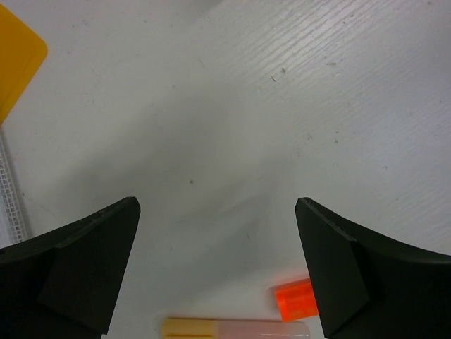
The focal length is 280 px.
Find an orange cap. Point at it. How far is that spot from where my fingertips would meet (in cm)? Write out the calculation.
Where the fingertips would meet: pixel (216, 203), depth ≈ 14.9 cm
Orange cap: pixel (294, 298), depth ≈ 20.4 cm
Ahead = object depth - fingertip depth = 20.4 - 14.9 = 5.5 cm
Right of the fingertips ≈ 5.6 cm
Down from the fingertips ≈ 7.7 cm
Total distance = √(ahead² + right² + down²) = √(5.5² + 5.6² + 7.7²) = 11.0 cm
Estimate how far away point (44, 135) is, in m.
0.185
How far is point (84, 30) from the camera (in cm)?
16.7
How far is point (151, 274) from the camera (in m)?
0.212
